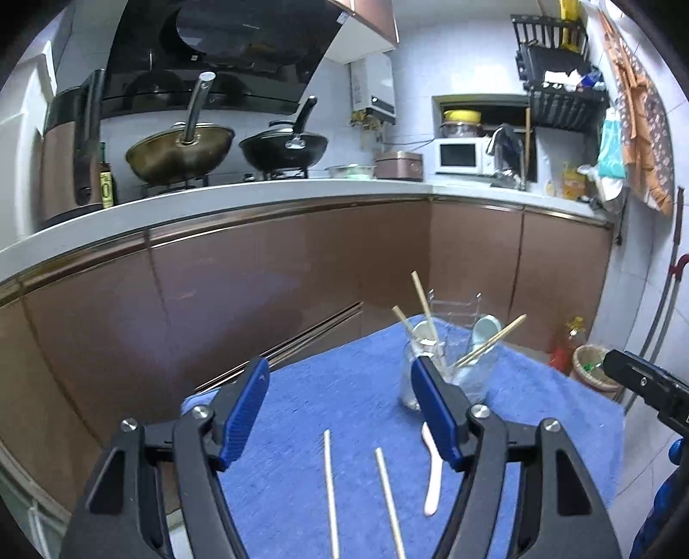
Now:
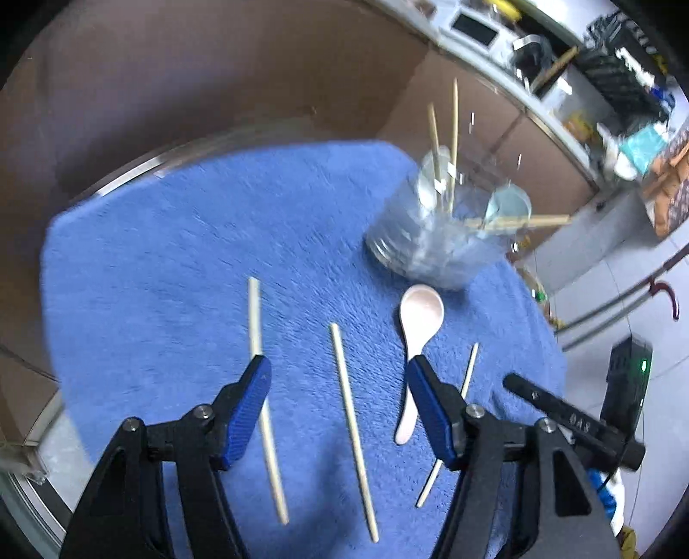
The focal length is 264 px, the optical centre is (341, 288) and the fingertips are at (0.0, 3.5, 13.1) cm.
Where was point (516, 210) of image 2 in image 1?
[491, 331]
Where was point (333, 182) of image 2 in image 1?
[375, 362]
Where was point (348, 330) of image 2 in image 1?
[388, 452]
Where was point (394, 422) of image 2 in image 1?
[423, 500]
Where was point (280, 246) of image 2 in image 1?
[340, 411]
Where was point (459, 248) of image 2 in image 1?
[458, 379]
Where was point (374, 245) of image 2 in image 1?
[404, 397]
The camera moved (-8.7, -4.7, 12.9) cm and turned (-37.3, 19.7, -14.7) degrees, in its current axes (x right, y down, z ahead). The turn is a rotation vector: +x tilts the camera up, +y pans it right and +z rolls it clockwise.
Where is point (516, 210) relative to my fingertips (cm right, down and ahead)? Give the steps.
In image 1: (491, 331)
Lens distortion: too large to triangulate
Estimated depth ≈ 22.6 cm
Right of the camera ≈ 18.6 cm
Down from the camera ≈ -8.3 cm
From the fingertips = (right, down, depth) − fingertips = (18.6, -8.3, 22.6) − (0.0, 3.5, 13.1) = (18.6, -11.8, 9.5) cm
If I closed now, would that point be between the fingertips? no
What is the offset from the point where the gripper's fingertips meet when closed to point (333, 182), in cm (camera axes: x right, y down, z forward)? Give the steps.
In image 1: (375, 362)
Lens distortion: small
Without the rotation = (375, 362) rotated by (37.3, -19.7, 14.7) degrees = (283, 177)
Parallax in x = 283 − 333 = -50 px
Pixels from centre = 283 − 341 = -58 px
Depth = (focal length × move right − pixels from centre × move ahead) / parallax = (264 × (-8.7) − (-58) × 12.9) / (-50) = (-2296.8 − (-748.2)) / (-50) = -1548.6 / (-50) = 31.0 cm
Right of the camera ≈ -0.9 cm
Down from the camera ≈ -13.1 cm
From the fingertips = (right, down, depth) − fingertips = (-0.9, -13.1, 31.0) − (0.0, 3.5, 13.1) = (-0.9, -16.6, 17.9) cm
If I closed now, would that point be between the fingertips? no
